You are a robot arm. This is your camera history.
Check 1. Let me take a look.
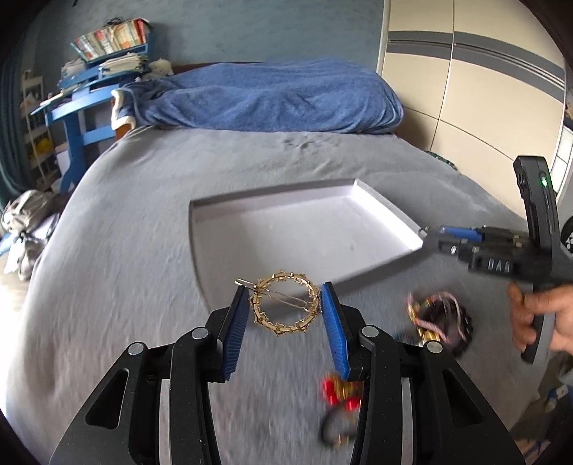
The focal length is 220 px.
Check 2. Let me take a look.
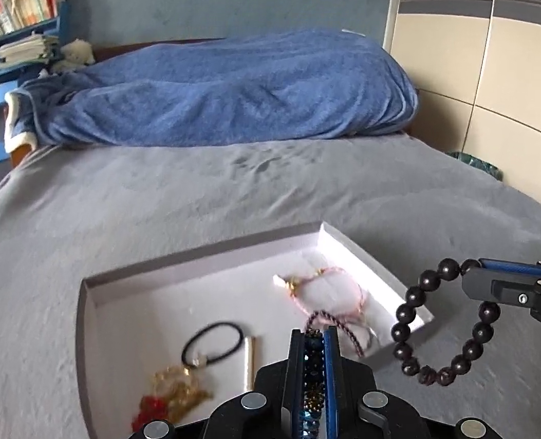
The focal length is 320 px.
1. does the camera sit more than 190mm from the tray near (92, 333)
Yes
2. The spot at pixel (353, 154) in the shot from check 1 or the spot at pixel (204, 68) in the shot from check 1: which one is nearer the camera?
The spot at pixel (353, 154) in the shot from check 1, it seems.
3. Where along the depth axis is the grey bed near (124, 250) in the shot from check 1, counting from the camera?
About 242mm.
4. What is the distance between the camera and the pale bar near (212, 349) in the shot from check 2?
Depth: 255mm.
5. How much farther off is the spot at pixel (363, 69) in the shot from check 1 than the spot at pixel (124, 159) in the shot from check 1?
495mm more distance.
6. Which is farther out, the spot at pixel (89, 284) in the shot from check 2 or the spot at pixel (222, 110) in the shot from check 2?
The more distant is the spot at pixel (222, 110) in the shot from check 2.
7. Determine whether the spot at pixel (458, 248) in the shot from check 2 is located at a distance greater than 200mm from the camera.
Yes
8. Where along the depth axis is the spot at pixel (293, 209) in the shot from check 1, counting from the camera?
It's roughly 349mm from the lens.
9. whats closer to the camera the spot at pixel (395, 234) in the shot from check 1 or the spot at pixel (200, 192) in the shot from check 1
The nearer one is the spot at pixel (395, 234) in the shot from check 1.
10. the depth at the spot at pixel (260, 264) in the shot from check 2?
Looks like 363mm.
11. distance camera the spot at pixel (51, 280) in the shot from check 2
That's 325mm.
